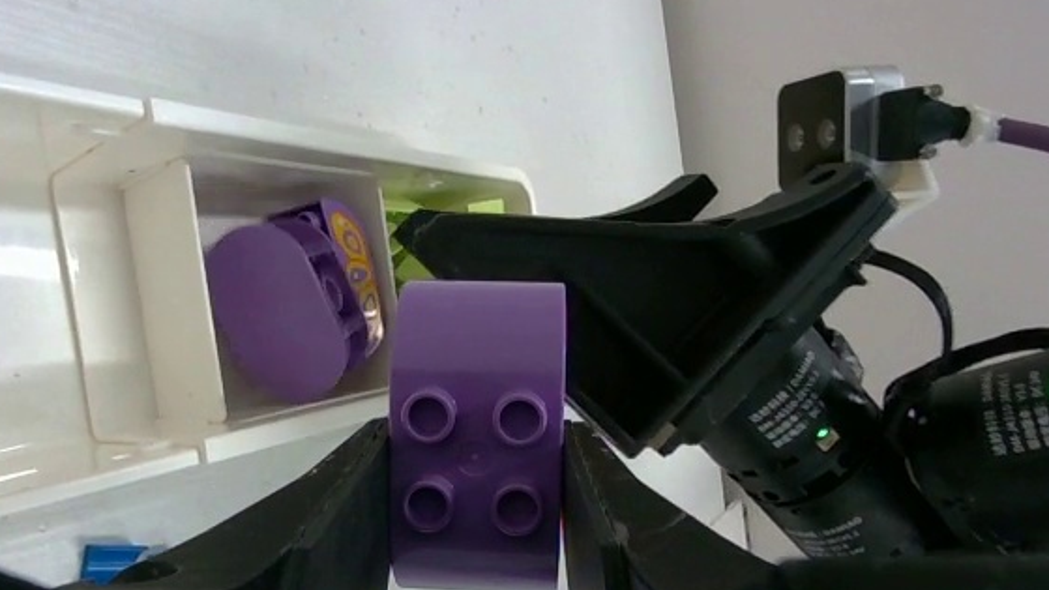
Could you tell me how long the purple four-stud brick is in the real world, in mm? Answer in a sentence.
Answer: Lengthwise, the purple four-stud brick comes in at around 58 millimeters.
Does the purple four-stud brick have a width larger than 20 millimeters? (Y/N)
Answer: Y
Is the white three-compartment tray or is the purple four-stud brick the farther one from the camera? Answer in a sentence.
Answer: Ranking the white three-compartment tray and the purple four-stud brick by depth, the farther comes out as the white three-compartment tray.
